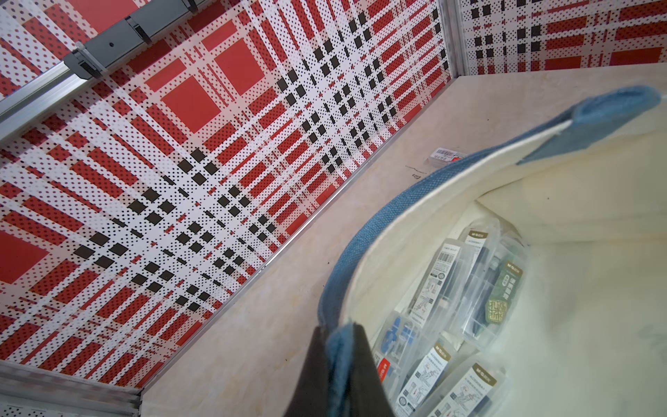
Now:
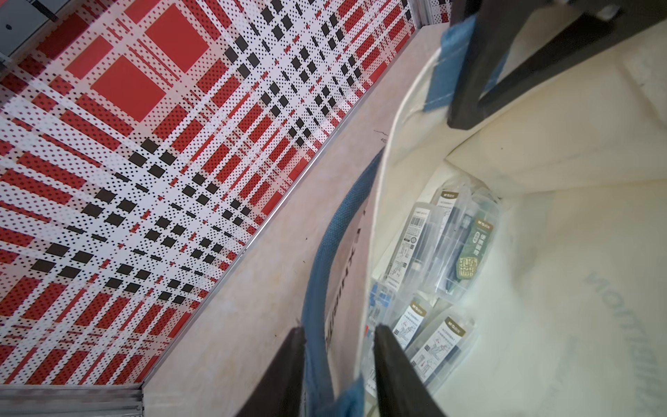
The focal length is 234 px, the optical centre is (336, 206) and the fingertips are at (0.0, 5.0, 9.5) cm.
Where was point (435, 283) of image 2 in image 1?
[462, 324]
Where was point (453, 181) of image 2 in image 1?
[482, 221]
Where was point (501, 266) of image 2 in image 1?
[533, 313]
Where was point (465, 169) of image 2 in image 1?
[497, 212]
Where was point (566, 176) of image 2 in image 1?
[612, 230]
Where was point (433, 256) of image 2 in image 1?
[461, 295]
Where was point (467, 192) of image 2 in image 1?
[497, 234]
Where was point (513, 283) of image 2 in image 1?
[549, 332]
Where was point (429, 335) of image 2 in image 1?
[455, 381]
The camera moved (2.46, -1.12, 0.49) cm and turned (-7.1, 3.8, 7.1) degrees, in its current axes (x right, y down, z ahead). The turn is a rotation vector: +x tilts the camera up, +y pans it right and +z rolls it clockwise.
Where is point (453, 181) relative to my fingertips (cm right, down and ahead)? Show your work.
Same point in image 1: (482, 221)
Lens distortion: small
Without the rotation = (482, 221) rotated by (7.1, -3.8, -7.1) degrees = (461, 175)
Disparity in x = 461 - 453 = 8 px, too small to triangulate
Estimated depth ~ 28.2 cm
Right of the camera ~ 14.2 cm
Down from the camera ~ -2.8 cm
Offset = (right, down, depth) - fingertips = (14.2, -2.8, 28.2) - (0.0, 5.0, 9.5) = (14.2, -7.8, 18.7) cm
If I closed now, would that point be between the fingertips? no
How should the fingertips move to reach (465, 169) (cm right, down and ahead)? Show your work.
Same point in image 1: (497, 212)
Lens distortion: small
Without the rotation = (497, 212) rotated by (7.1, -3.8, -7.1) degrees = (474, 165)
Disparity in x = 474 - 465 = 9 px, too small to triangulate
Estimated depth ~ 27.0 cm
Right of the camera ~ 14.9 cm
Down from the camera ~ -4.0 cm
Offset = (right, down, depth) - fingertips = (14.9, -4.0, 27.0) - (0.0, 5.0, 9.5) = (14.9, -9.0, 17.5) cm
If I closed now, would that point be between the fingertips? no
